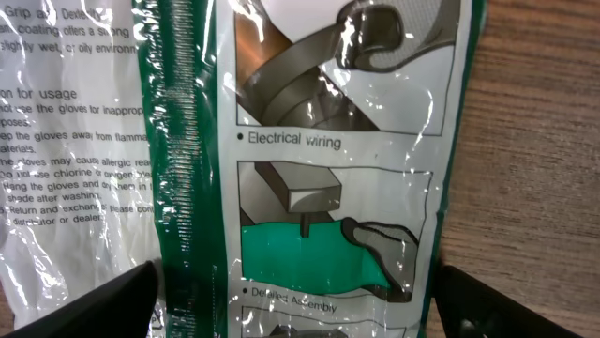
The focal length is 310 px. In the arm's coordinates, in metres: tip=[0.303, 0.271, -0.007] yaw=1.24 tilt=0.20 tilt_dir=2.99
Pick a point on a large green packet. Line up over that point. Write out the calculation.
Large green packet: at (303, 97)
Going straight down, the gripper lands at: (296, 279)
Offset right in the picture ~ 0.002 m
Offset up in the picture ~ 0.056 m
Picture right, in the arm's axes = (cos(yaw), sin(yaw)) = (cos(1.24), sin(1.24)) = (0.325, 0.946)
Picture up, in the arm's axes = (-sin(yaw), cos(yaw)) = (-0.946, 0.325)
Move = offset right * picture right + offset up * picture up = 0.002 * (0.325, 0.946) + 0.056 * (-0.946, 0.325) = (-0.052, 0.020) m
New position = tip + move = (0.303, 0.271) + (-0.052, 0.020) = (0.251, 0.291) m
Length of the move = sqrt((-0.052)**2 + 0.020**2) = 0.056 m
Lined up before the move (within 0.02 m)? 0.056 >= 0.02, so no
